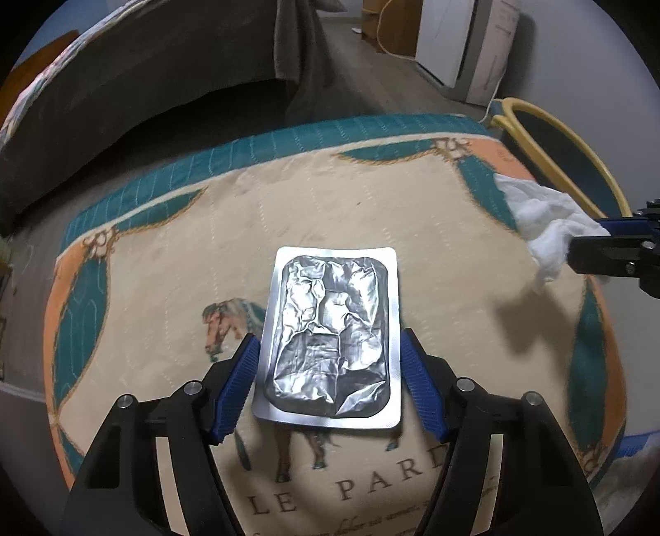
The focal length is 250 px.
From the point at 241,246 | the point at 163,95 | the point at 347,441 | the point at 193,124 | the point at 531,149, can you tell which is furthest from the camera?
the point at 193,124

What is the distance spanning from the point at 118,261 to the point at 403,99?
90.9cm

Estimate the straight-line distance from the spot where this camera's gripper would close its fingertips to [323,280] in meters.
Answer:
0.031

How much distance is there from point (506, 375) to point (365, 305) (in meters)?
0.099

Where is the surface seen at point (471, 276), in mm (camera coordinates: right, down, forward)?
(89, 3, 144)

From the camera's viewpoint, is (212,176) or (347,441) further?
(212,176)

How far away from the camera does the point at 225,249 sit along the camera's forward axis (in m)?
0.155

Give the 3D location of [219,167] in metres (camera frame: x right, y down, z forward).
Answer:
(-0.090, -0.085, 0.179)

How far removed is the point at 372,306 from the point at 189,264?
12.0 cm

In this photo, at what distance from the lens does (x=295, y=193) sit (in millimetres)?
172

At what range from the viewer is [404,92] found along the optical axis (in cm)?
73.3

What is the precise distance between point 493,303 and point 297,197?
0.149 m

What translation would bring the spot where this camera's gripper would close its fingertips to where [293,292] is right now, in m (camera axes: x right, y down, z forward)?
(-0.019, -0.024, -0.001)

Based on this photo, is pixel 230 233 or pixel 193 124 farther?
pixel 193 124

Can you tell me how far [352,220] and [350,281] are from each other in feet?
0.164

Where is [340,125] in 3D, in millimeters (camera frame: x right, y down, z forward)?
(9, -128, 197)

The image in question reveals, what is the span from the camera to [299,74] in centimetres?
45.2

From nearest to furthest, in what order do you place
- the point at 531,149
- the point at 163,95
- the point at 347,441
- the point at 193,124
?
the point at 347,441
the point at 531,149
the point at 163,95
the point at 193,124

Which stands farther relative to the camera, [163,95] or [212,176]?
[163,95]

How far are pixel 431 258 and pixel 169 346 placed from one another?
17.2 cm

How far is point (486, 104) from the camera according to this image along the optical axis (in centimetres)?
72.7

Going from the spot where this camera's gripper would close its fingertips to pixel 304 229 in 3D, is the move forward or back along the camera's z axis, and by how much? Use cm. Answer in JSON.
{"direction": "forward", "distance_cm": 3.1}

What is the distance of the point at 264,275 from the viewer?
14.6 cm

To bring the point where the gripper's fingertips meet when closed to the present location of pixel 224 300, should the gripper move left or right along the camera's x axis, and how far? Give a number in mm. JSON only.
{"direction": "left", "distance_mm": 63}

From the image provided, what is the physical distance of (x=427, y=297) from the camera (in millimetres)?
141

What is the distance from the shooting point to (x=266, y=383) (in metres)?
0.109

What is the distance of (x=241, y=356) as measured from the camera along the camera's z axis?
0.320ft
